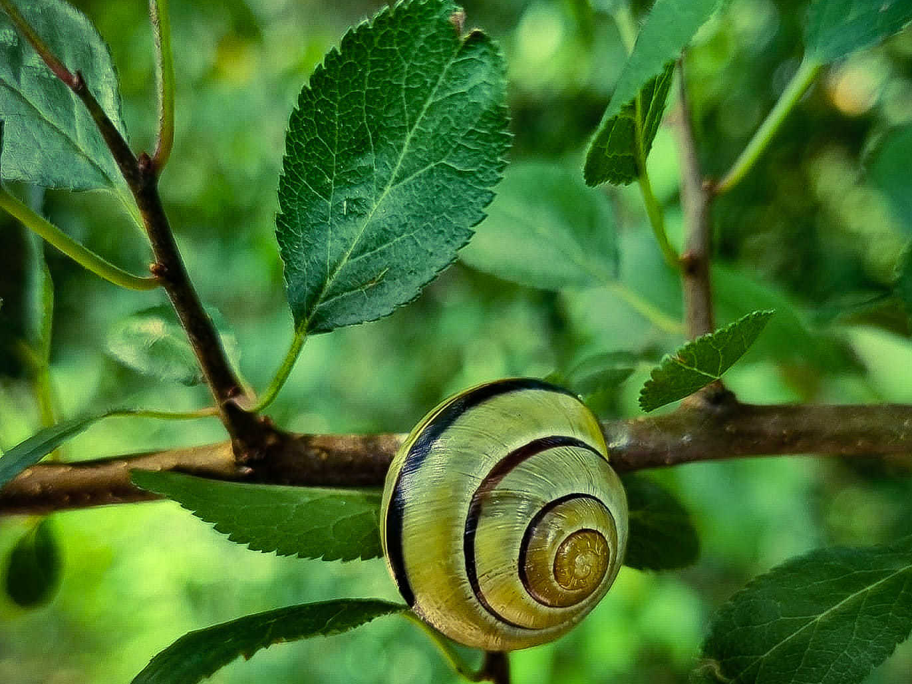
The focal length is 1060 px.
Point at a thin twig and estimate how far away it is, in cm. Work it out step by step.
Position in the image: (693, 223)
Endpoints: (682, 62), (714, 384)
Apparent size = √((714 − 682)² + (384 − 62)²) = 324 px
Actual size ≈ 3.0 cm
Distance from the camera = focal length × actual size ÷ apparent size = 1060 × 3.0 ÷ 324 = 9.8 cm
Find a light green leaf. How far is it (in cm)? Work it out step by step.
Position in the image: (389, 162)
Endpoints: (319, 333), (453, 3)
Apparent size = √((453 − 319)² + (333 − 3)²) = 356 px
Actual size ≈ 2.7 cm
Distance from the camera = focal length × actual size ÷ apparent size = 1060 × 2.7 ÷ 356 = 8.0 cm
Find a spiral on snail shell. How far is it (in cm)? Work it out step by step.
Position in the image: (504, 514)
Endpoints: (483, 648), (525, 380)
Apparent size = √((525 − 483)² + (648 − 380)²) = 271 px
Actual size ≈ 2.2 cm
Distance from the camera = focal length × actual size ÷ apparent size = 1060 × 2.2 ÷ 271 = 8.6 cm
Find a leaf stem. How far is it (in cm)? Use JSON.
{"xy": [158, 44], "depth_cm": 7.3}
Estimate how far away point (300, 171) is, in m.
0.079
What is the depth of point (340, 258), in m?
0.083
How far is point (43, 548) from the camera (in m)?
0.107
